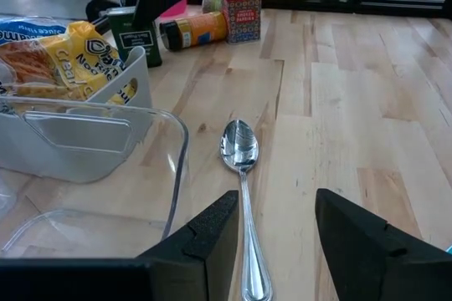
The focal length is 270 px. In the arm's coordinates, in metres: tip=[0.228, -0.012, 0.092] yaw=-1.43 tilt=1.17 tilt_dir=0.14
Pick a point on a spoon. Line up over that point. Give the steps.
Spoon: at (238, 145)
Where the gripper would land: (266, 296)
Offset right in the picture: about -0.025 m
Offset up in the picture: about 0.136 m
Picture right, in the arm's axes = (cos(yaw), sin(yaw)) = (cos(-1.43), sin(-1.43)) = (0.140, -0.990)
Picture up, in the arm's axes = (-sin(yaw), cos(yaw)) = (0.990, 0.140)
Move = offset right * picture right + offset up * picture up = -0.025 * (0.140, -0.990) + 0.136 * (0.990, 0.140) = (0.131, 0.044) m
Goal = tip + move = (0.228, -0.012) + (0.131, 0.044) = (0.359, 0.032) m
Length of the move = sqrt(0.131^2 + 0.044^2) = 0.138 m
Lined up before the move (within 0.02 m)? 0.138 >= 0.02, so no
